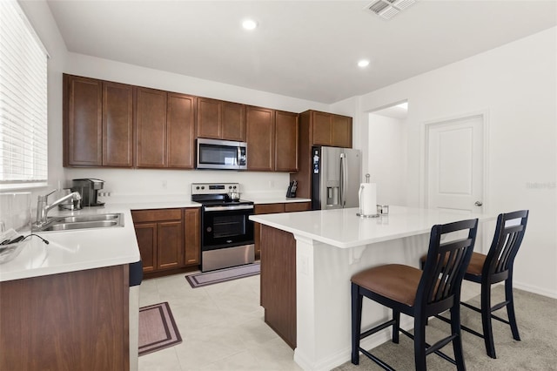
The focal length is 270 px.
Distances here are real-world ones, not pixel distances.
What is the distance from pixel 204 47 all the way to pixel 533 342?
401 centimetres

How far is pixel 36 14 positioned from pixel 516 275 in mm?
5206

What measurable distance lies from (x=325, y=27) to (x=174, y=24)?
4.90 feet

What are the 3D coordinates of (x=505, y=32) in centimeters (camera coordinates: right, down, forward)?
(237, -160, 282)

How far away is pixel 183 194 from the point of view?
157 inches

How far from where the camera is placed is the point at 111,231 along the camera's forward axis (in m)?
1.65

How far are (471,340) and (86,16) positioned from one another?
426cm

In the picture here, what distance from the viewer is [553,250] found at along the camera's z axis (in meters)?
2.78

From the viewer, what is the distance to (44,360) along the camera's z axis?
3.30ft

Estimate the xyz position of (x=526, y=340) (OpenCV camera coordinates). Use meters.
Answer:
(1.83, 1.14, 1.99)

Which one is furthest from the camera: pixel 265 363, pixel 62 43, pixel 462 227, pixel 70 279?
pixel 62 43

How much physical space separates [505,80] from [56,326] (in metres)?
4.35

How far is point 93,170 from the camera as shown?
3395 millimetres

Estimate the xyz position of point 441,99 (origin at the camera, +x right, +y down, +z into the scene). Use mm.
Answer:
(2216, -1164, 3662)

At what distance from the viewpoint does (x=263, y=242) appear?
2188 mm

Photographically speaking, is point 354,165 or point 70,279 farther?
point 354,165

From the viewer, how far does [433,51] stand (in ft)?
10.6

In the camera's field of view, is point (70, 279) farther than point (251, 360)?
No

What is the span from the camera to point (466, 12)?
248 centimetres

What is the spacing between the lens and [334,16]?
2.54 metres

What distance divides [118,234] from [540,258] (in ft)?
12.9

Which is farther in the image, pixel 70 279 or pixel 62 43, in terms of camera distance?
pixel 62 43

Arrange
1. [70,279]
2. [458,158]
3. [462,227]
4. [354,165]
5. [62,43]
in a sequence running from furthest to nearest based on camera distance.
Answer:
1. [354,165]
2. [458,158]
3. [62,43]
4. [462,227]
5. [70,279]
